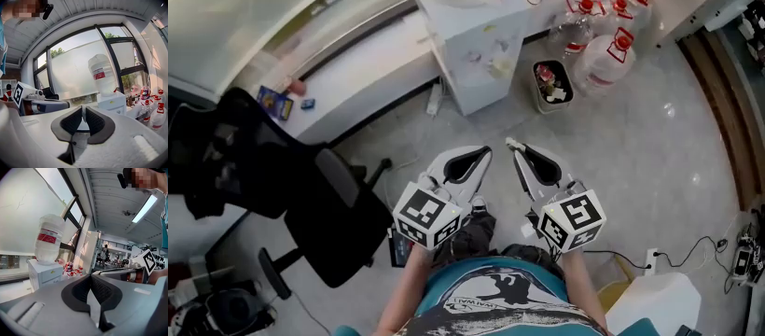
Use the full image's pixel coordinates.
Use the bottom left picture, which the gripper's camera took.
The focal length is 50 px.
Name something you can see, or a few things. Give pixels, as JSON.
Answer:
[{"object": "clear plastic water jug", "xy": [49, 238]}]

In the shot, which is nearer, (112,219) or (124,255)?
(112,219)

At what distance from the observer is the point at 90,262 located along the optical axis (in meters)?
1.613

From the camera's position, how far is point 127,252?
14.667 feet

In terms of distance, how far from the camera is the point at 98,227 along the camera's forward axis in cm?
282.3

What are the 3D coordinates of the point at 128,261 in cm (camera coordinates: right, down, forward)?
(16.3, 3.5, 14.0)

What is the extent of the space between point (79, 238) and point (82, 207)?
1145mm

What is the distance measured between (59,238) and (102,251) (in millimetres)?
3256

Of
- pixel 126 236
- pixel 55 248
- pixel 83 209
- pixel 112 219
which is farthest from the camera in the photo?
pixel 126 236

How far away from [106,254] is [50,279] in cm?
344.2

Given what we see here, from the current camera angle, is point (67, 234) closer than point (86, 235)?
Yes

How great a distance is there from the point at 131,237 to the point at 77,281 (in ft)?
12.530

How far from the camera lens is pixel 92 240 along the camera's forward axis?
1640mm

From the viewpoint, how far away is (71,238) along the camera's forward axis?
167.9 centimetres

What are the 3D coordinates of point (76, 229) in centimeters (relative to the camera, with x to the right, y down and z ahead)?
(-28.9, -79.4, 170.1)

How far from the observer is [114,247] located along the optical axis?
17.074 ft

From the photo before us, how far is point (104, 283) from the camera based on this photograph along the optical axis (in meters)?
0.061

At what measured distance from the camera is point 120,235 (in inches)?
98.56
